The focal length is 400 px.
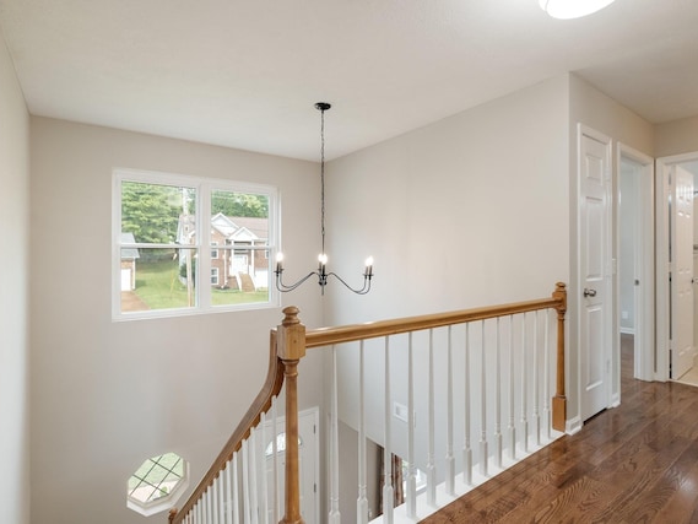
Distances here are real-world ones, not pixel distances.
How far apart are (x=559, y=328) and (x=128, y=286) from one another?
3770 mm

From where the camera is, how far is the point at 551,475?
2122 millimetres

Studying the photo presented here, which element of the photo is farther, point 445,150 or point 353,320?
point 353,320

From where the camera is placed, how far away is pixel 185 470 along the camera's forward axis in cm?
413

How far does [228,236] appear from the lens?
176 inches

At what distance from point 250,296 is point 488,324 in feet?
8.99

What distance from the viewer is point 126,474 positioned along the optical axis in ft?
12.3

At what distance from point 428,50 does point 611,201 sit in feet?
6.06

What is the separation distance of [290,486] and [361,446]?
0.36 m

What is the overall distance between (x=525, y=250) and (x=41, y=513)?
4500 millimetres

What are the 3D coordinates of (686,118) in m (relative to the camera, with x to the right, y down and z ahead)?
(2.96, -1.26, 3.49)

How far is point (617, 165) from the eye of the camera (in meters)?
3.10

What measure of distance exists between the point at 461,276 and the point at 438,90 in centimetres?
148

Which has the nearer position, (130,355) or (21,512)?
(21,512)

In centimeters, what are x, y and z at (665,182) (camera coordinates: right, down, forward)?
(289, -73, 362)

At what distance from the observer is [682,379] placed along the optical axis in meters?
3.64

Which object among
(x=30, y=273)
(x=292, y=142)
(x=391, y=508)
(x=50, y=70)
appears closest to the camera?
(x=391, y=508)

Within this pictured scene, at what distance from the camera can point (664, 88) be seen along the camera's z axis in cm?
291

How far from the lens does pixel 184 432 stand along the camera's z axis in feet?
13.2

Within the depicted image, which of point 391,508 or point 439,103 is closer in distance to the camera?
point 391,508

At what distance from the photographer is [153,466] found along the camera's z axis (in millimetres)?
4111

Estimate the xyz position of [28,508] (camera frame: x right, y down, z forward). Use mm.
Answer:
(-2628, 2024, 3231)

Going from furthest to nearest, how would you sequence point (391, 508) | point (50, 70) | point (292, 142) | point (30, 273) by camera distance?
point (292, 142) → point (30, 273) → point (50, 70) → point (391, 508)
